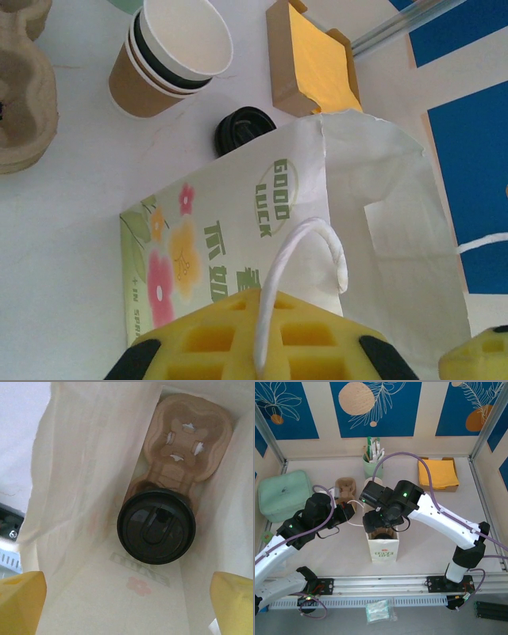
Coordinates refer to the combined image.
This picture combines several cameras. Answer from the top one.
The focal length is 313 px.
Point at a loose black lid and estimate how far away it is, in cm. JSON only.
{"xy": [242, 127], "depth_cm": 42.7}
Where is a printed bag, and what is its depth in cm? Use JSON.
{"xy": [239, 213], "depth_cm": 16.5}
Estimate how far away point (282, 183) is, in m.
0.144
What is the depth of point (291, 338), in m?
0.071
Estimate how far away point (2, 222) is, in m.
0.258
